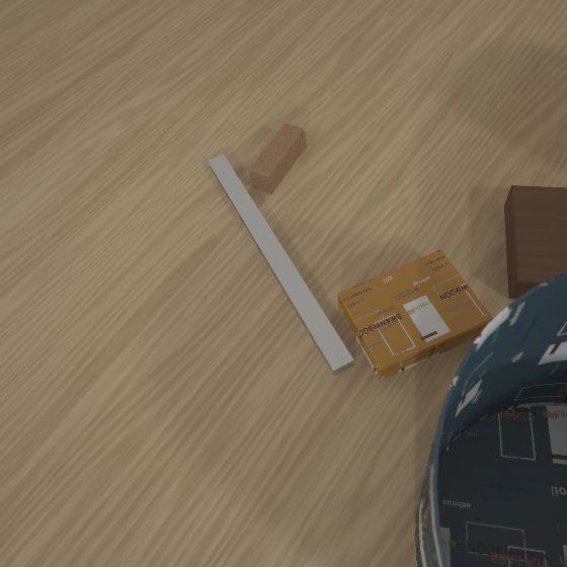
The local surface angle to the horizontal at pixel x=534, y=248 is 0°.
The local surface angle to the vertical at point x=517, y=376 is 3°.
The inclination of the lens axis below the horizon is 57°.
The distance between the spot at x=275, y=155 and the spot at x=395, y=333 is 0.154 metres.
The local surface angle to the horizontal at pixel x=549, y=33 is 0°.
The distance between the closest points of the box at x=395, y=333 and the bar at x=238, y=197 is 0.008 metres.
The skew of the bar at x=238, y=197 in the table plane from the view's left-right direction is 64°.
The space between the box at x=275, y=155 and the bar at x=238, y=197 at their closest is 0.006 metres.
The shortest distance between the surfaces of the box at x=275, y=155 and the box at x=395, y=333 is 0.102 metres.
